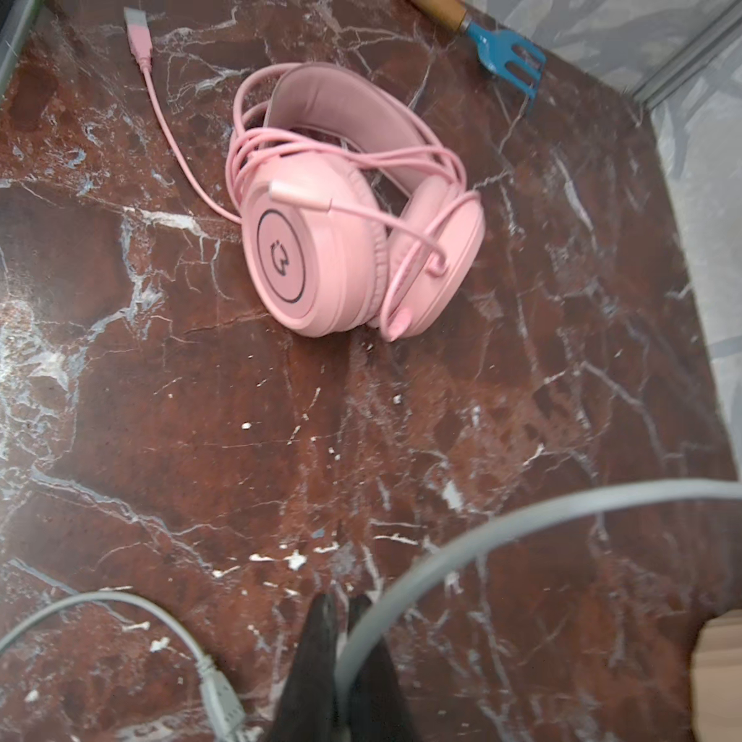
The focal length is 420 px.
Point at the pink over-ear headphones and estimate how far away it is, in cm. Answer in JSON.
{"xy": [323, 258], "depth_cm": 21.8}
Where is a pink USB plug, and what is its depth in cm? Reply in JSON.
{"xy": [138, 33], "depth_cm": 31.1}
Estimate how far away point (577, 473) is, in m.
0.361
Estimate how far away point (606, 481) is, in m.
0.372
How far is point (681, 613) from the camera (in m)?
0.361
